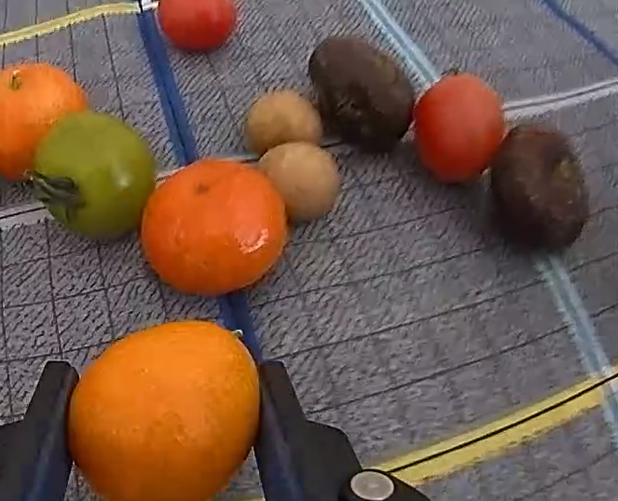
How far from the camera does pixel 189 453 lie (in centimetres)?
9.2

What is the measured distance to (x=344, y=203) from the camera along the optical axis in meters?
0.20

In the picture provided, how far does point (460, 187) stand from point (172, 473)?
0.16 meters

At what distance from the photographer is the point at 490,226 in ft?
0.67

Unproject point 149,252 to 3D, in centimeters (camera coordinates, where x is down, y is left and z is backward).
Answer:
(0.1, 4.6, -16.1)

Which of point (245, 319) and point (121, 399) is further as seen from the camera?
point (245, 319)

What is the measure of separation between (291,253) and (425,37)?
0.14 m

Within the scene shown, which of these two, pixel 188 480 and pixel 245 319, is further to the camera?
pixel 245 319

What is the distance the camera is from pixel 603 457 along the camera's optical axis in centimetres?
16.2

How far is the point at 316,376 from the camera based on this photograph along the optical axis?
0.17m

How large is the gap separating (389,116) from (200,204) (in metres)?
0.08

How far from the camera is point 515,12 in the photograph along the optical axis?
28.3cm

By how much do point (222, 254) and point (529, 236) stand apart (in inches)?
4.07

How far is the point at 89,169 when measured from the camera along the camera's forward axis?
0.527ft

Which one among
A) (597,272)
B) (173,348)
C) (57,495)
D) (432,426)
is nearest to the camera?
(57,495)

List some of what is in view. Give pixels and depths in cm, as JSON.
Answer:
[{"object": "cloth", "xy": [497, 345], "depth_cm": 17.9}]

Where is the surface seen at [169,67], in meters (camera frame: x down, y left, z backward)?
(-0.080, 0.058, -0.234)

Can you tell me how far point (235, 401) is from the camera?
100 mm
